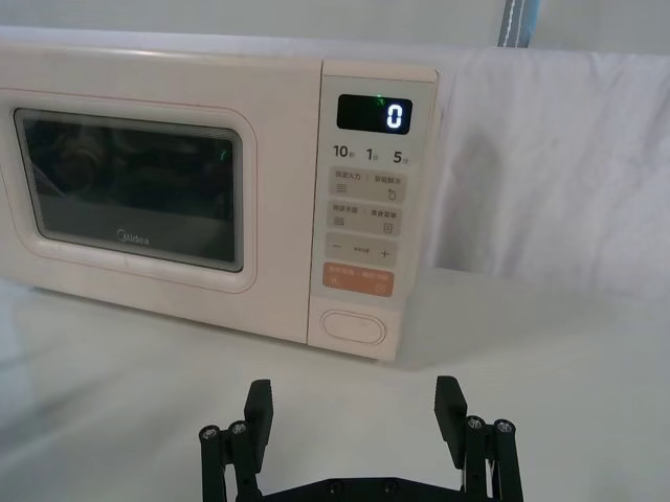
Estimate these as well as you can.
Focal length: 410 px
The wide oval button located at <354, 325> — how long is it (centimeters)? 5.8
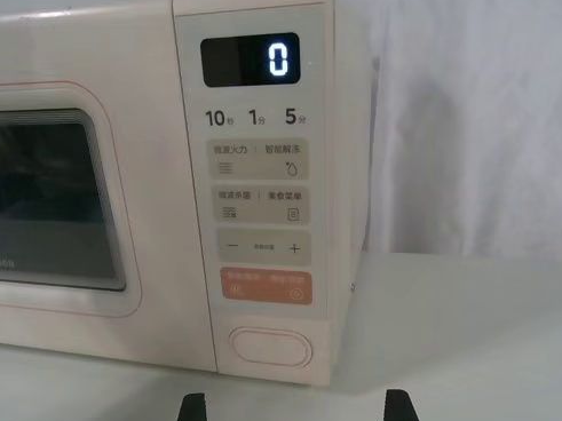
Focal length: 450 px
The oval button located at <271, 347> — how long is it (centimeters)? 5.6
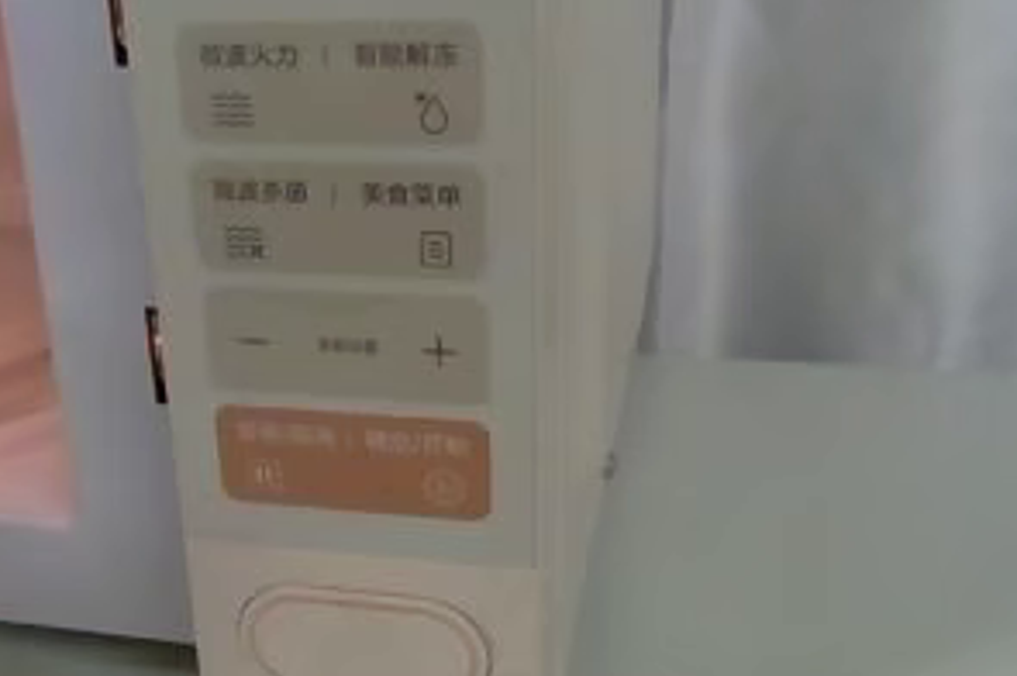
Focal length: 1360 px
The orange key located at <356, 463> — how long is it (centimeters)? 5.8
